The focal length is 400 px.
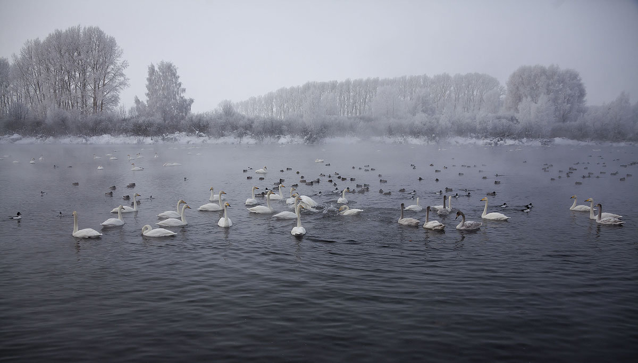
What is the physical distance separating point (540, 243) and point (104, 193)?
22.4 meters

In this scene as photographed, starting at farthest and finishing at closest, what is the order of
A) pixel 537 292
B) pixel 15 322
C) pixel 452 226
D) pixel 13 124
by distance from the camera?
pixel 13 124
pixel 452 226
pixel 537 292
pixel 15 322

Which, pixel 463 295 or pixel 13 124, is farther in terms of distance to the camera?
pixel 13 124

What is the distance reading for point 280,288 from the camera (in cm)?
950

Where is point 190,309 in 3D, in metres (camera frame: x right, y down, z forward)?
(-2.74, 2.73, 8.43)

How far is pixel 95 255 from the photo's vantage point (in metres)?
11.9

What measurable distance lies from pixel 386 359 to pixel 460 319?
2230 millimetres

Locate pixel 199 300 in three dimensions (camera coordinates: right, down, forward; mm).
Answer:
(-2676, 2676, 8859)

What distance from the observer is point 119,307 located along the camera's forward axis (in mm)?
8477

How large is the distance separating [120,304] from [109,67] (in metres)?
79.7

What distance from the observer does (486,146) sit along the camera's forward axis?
256ft

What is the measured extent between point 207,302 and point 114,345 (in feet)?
7.11

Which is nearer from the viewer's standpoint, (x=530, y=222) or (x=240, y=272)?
(x=240, y=272)

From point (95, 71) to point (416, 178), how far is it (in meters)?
69.5

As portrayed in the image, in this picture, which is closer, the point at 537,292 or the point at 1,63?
the point at 537,292

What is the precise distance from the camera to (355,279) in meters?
9.97

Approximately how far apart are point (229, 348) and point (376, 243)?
7182 mm

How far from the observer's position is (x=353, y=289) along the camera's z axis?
932 cm

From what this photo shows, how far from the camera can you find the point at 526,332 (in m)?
7.46

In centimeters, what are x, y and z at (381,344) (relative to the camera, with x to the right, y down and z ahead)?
(111, 289, 703)

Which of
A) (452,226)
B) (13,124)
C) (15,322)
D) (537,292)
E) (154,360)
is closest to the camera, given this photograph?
(154,360)

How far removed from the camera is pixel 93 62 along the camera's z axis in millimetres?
74438

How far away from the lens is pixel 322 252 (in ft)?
40.1
